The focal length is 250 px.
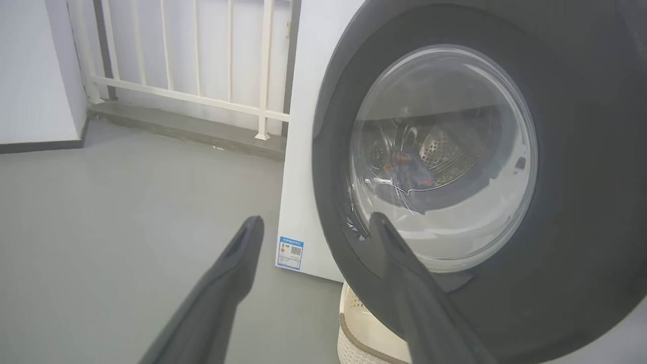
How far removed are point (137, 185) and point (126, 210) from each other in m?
0.181

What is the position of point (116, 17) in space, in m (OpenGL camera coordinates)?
(-1.170, 1.010, -1.326)

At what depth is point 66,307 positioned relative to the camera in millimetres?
539

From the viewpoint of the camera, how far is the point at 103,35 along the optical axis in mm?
1369

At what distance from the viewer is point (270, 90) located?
1371 millimetres

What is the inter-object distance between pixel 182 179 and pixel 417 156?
1.008 meters

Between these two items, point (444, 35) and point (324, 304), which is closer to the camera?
point (444, 35)

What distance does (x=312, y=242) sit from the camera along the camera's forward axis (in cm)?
66.3

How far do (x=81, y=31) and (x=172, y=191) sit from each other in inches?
49.56

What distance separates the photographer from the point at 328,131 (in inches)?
18.99

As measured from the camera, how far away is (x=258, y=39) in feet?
4.110

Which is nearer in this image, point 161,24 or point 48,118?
point 48,118

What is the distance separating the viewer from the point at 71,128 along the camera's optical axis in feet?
3.770

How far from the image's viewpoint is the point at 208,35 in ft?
4.203

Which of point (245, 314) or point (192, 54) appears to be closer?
point (245, 314)

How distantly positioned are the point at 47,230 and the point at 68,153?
0.633 m

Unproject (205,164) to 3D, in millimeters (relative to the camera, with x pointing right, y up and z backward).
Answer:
(-600, 158, -1257)

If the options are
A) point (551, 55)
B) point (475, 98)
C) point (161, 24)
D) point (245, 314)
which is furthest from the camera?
point (161, 24)

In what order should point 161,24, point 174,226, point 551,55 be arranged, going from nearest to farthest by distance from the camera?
point 551,55
point 174,226
point 161,24

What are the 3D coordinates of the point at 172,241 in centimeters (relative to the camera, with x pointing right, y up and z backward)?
(-47.4, -14.8, -77.0)

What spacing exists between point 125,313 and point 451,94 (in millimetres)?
847

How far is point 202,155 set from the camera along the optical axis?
1.335 meters

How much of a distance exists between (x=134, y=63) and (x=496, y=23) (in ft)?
6.003
